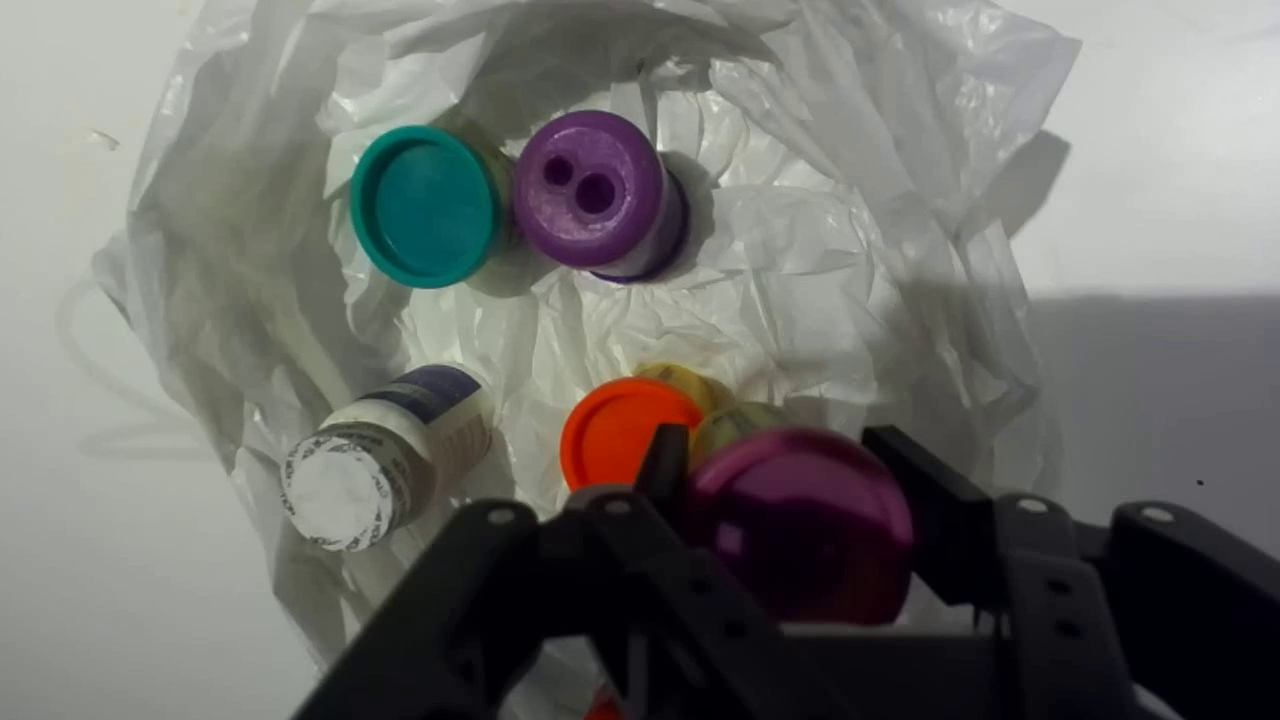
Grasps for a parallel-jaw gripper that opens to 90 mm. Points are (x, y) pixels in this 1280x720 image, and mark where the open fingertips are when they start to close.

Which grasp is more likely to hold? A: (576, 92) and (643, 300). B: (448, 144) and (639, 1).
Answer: A

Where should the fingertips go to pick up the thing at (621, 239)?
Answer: [[613, 298], [627, 82]]

